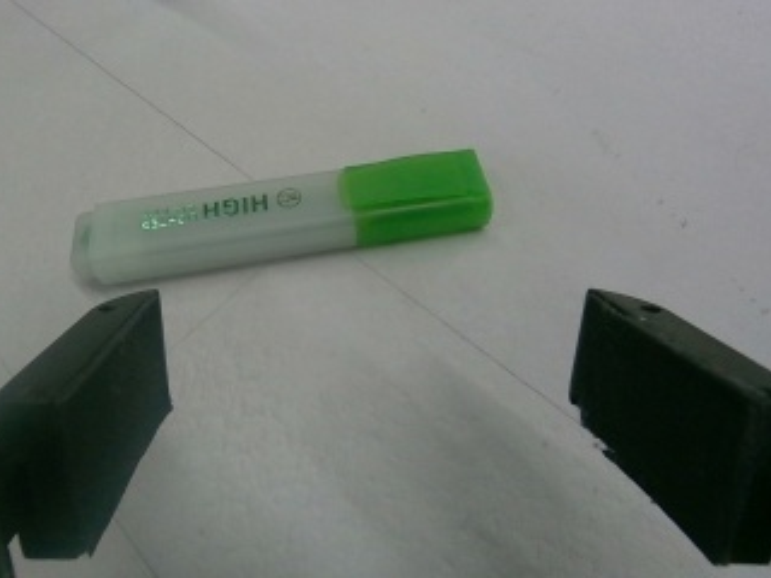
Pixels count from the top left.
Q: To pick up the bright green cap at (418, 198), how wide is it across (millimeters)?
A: 25
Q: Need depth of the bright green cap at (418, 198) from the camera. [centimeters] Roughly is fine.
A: 15
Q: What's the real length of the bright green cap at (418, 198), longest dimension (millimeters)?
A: 40
